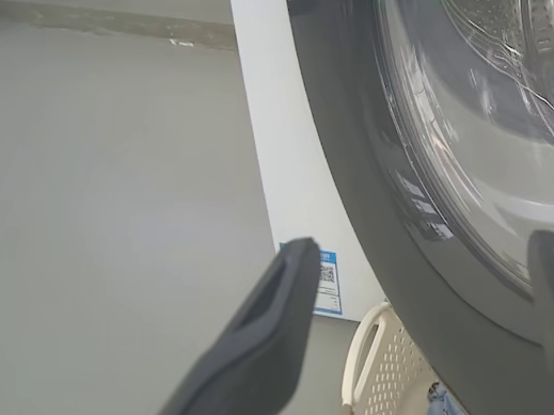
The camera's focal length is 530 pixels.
Q1. What's the straight distance from pixel (160, 86) over to pixel (126, 163)? Give it in mm. Answer in JSON.
A1. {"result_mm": 279}

Q2. Find the distance between pixel (268, 4) and the camera. Give it in mm. Answer in JSON.
A2. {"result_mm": 421}

Q3. Let me know the depth of pixel (160, 86). Give it in mm. Answer in JSON.
A3. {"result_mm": 1196}

